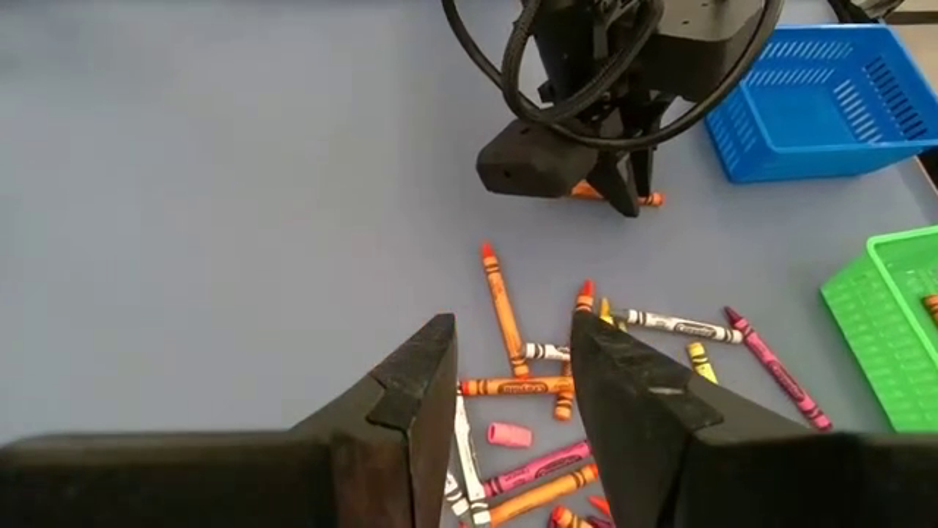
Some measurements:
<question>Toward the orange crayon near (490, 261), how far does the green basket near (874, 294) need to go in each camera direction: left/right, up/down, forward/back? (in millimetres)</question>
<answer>235 millimetres to the left, then 20 millimetres up, then 21 millimetres forward</answer>
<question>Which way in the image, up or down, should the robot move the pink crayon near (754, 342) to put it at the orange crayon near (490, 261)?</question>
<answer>Up</answer>
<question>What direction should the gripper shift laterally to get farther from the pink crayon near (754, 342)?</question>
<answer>Left</answer>
